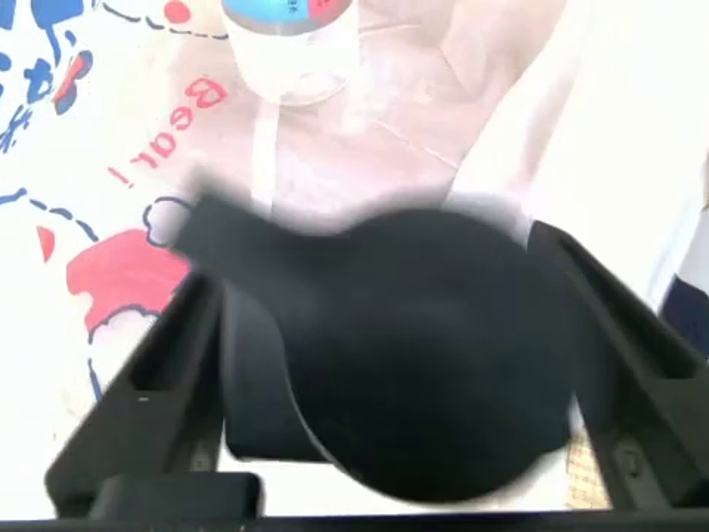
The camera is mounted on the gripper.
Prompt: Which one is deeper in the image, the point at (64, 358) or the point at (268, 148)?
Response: the point at (268, 148)

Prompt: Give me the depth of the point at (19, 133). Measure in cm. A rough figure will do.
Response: 16 centimetres

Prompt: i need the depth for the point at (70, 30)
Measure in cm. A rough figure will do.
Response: 16 centimetres

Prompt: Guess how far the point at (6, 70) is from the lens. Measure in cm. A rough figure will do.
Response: 15 centimetres

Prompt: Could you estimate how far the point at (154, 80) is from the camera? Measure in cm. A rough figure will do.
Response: 22 centimetres

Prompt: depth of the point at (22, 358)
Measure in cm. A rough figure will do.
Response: 17 centimetres

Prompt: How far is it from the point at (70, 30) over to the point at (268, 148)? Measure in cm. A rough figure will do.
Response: 8 centimetres

